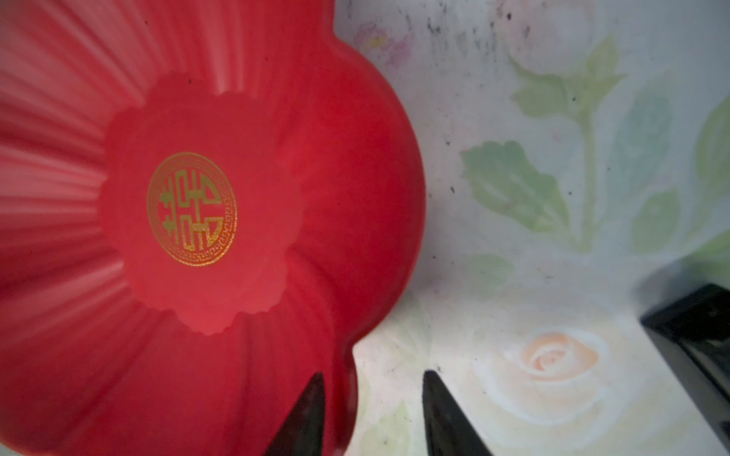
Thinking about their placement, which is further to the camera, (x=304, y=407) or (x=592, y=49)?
(x=592, y=49)

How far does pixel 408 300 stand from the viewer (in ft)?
0.42

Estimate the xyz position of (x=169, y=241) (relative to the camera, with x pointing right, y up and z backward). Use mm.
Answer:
(-109, -4, -142)

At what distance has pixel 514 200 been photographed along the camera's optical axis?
0.365ft

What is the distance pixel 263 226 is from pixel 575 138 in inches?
5.60

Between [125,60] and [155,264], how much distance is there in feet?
0.33

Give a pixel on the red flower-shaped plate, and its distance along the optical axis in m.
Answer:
[197, 197], 0.135 m

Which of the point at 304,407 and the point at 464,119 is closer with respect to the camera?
the point at 304,407

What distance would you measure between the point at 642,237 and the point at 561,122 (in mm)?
54

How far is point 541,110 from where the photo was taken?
10.5 cm

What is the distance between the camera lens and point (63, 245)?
0.466 ft

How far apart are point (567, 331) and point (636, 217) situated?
0.05m

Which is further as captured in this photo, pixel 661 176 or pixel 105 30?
pixel 105 30

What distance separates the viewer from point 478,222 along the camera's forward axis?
0.379 feet

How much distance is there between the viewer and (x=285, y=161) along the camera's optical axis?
122 mm

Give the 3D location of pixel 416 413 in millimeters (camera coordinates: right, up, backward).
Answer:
(27, -90, -137)

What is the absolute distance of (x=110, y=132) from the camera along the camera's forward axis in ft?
0.46

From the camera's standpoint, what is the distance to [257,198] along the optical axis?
0.417ft
